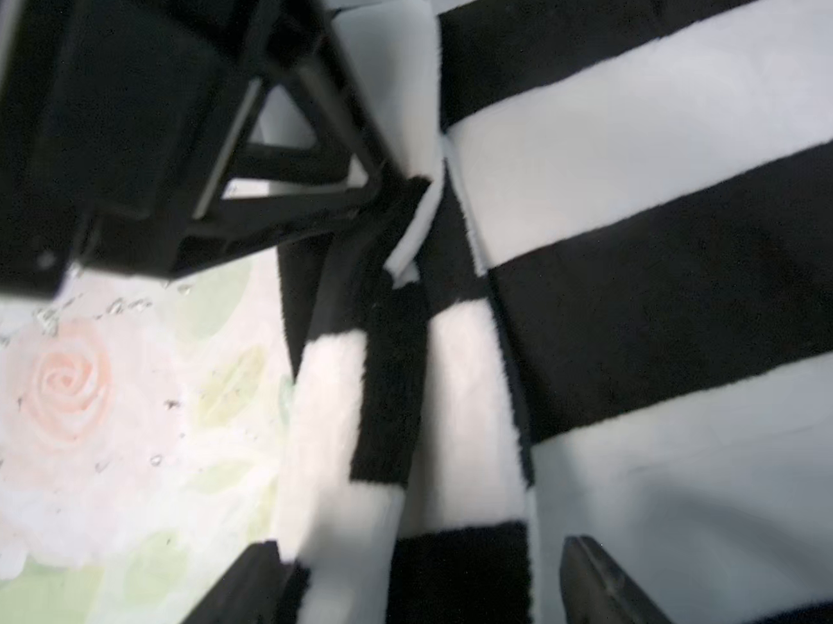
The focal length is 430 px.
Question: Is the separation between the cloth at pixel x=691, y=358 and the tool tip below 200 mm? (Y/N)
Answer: Y

